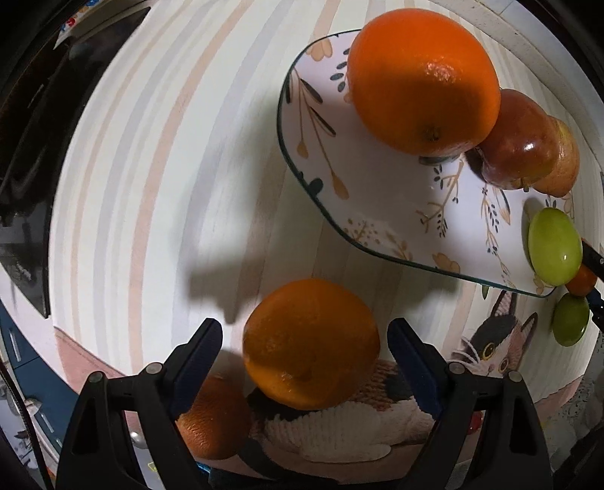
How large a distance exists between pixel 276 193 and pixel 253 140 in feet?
0.121

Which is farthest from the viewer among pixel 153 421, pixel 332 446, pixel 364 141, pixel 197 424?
pixel 332 446

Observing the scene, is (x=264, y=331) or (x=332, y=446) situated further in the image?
(x=332, y=446)

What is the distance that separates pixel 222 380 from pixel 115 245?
0.398ft

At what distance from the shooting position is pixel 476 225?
12.1 centimetres

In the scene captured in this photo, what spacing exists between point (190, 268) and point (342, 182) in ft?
0.329

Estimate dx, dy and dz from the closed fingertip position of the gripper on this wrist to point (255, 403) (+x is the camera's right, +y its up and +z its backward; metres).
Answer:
(-0.033, -0.067, -0.004)

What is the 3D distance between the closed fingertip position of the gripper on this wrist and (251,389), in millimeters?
65

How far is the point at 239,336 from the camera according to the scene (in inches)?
5.15

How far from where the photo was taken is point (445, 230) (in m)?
0.119

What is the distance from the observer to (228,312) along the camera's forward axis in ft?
0.426

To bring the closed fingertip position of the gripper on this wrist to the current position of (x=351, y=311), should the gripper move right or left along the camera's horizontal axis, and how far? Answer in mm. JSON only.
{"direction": "right", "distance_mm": 20}

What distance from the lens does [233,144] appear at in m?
0.124

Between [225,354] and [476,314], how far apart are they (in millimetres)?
179

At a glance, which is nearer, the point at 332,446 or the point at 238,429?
the point at 238,429

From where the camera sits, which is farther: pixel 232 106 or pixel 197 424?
pixel 232 106

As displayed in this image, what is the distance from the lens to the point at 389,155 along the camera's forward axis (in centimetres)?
11.8

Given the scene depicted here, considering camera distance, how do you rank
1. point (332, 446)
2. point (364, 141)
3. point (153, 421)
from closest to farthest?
point (153, 421), point (364, 141), point (332, 446)

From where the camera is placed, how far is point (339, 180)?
11.1cm

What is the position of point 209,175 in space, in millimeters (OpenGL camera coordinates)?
(-56, 48, -125)

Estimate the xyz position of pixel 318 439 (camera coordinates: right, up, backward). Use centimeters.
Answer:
(1.2, -14.2, -13.7)

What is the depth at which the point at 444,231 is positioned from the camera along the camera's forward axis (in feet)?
0.389

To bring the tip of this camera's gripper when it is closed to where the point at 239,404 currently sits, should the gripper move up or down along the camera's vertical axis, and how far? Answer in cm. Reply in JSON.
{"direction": "down", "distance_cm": 5.0}

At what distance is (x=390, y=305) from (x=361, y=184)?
0.238ft

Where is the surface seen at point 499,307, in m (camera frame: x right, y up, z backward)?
(0.157, -0.042, -0.133)

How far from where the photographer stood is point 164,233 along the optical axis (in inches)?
4.99

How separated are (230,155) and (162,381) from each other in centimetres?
12.2
